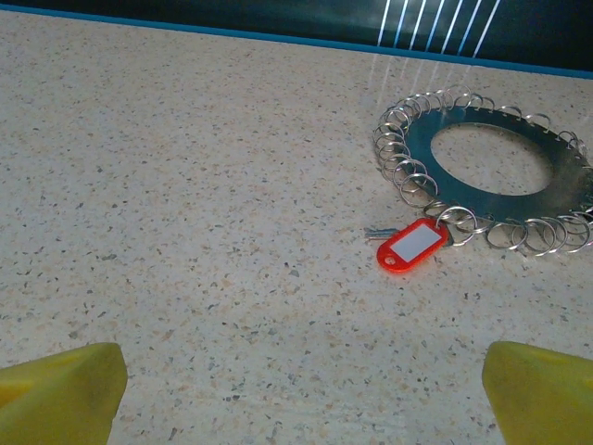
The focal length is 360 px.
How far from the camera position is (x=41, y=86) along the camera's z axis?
0.30m

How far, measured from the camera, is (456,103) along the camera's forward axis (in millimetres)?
324

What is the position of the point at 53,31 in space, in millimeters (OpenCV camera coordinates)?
(-246, -195, 361)

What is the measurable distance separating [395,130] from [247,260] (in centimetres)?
16.3

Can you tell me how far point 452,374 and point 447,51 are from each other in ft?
1.22

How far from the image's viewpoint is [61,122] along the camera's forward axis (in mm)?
268

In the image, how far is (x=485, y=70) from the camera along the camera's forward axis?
36.9 centimetres

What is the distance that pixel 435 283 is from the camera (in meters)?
0.20

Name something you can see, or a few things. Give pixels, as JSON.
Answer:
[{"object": "keyring", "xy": [491, 209]}]

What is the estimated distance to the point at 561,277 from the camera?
207 mm

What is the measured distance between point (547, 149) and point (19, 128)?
39.9 cm

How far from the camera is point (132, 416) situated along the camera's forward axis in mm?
148

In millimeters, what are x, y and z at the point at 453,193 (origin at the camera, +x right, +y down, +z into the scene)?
(102, -22, 238)

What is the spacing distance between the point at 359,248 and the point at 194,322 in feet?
0.32

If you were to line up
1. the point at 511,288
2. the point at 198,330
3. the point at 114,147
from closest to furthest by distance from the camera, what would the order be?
the point at 198,330
the point at 511,288
the point at 114,147

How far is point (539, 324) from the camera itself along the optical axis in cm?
18.7

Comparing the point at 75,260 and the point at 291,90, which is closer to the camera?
the point at 75,260

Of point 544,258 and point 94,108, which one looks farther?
point 94,108
